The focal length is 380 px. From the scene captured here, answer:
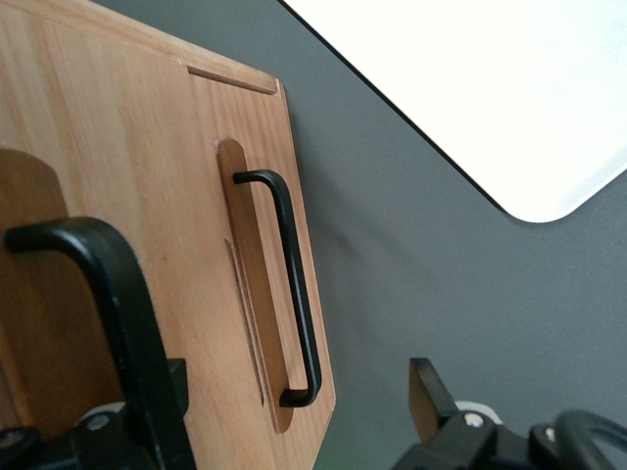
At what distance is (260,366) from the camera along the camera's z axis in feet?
0.82

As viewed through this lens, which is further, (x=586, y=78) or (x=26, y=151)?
(x=586, y=78)

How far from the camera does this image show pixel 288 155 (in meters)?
0.35

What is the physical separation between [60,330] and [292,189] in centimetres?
24.5

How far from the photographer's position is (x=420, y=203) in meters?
0.34

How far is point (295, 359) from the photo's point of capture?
0.30 metres

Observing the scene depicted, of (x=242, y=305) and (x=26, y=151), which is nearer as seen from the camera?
(x=26, y=151)

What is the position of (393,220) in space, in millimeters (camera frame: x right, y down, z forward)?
(70, -14, 353)

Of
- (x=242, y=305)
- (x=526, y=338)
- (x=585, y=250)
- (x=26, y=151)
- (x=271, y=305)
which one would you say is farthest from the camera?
(x=526, y=338)

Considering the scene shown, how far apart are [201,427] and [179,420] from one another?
0.08 meters

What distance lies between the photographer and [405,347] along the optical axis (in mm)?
382

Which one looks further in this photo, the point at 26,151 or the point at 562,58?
the point at 562,58

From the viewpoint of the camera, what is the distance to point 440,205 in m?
0.34

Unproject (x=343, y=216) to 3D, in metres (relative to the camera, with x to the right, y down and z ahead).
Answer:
(0.025, -0.018, 0.367)

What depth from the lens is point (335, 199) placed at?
1.198 ft

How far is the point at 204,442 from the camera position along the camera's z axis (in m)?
0.18

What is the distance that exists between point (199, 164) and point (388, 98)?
0.613 feet

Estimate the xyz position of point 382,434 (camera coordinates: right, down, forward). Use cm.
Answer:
(7.1, 22.0, 41.5)

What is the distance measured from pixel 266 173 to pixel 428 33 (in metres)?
0.18

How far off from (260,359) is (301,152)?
0.20 metres

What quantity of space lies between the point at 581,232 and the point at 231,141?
0.29 metres

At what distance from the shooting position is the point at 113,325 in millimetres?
102

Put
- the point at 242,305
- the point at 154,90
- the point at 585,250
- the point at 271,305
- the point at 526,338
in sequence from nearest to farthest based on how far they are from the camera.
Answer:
the point at 154,90
the point at 242,305
the point at 271,305
the point at 585,250
the point at 526,338
